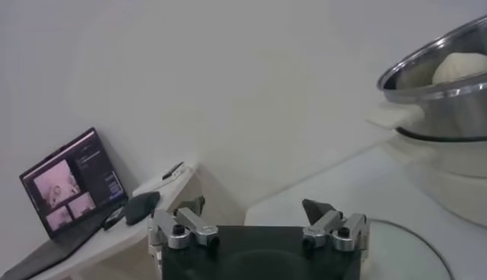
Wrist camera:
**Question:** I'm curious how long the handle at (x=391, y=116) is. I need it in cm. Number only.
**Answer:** 7.7

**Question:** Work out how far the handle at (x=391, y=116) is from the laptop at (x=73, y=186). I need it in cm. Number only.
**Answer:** 90.7

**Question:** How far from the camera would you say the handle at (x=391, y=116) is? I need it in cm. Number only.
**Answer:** 33.1

